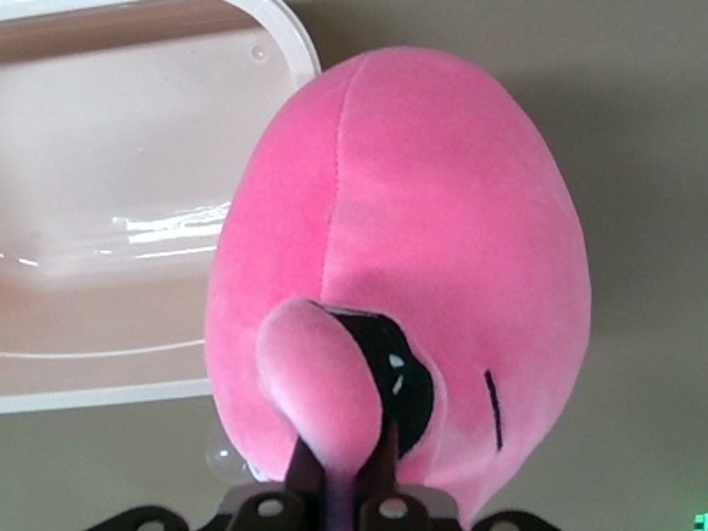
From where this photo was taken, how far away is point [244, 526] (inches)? 4.7
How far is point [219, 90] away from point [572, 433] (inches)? 15.8
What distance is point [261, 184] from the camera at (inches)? 8.9
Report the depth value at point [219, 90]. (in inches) 18.8
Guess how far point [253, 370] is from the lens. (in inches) 7.0
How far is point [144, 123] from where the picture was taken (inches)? 19.4
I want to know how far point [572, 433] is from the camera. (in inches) 22.8
